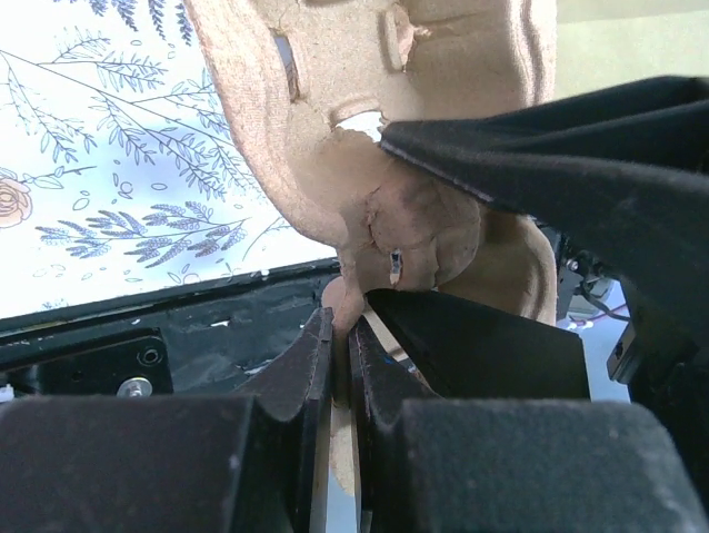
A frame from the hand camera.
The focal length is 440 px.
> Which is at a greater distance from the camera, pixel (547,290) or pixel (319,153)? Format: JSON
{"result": "pixel (547,290)"}
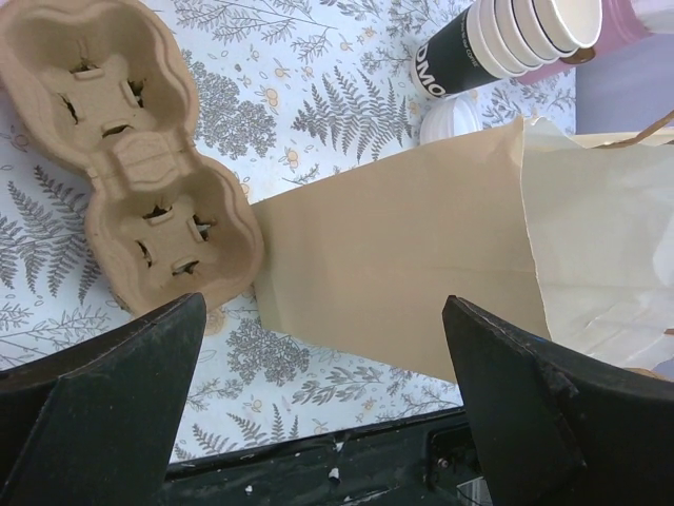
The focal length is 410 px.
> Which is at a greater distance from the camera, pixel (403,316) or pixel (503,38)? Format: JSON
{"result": "pixel (503,38)"}
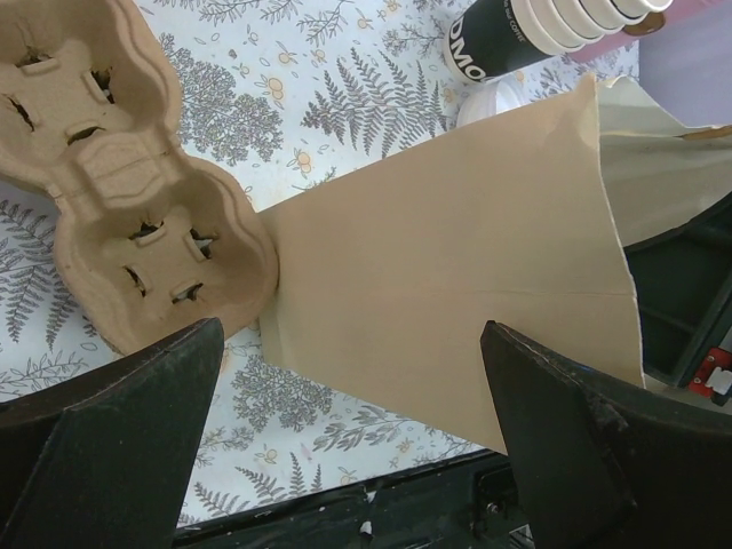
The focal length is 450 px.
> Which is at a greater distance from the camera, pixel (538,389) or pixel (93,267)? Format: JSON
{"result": "pixel (93,267)"}
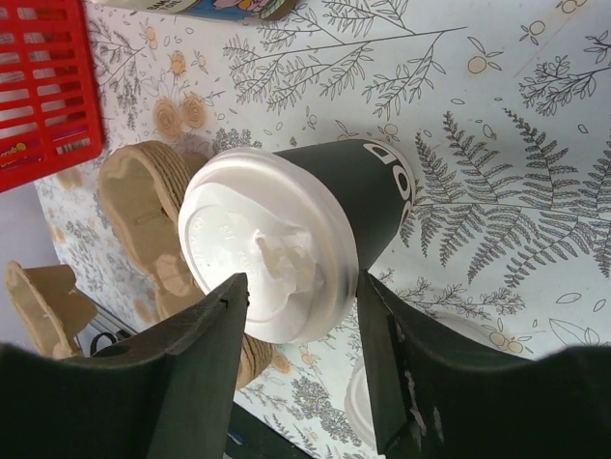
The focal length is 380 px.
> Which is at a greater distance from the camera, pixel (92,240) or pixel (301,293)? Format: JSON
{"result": "pixel (92,240)"}
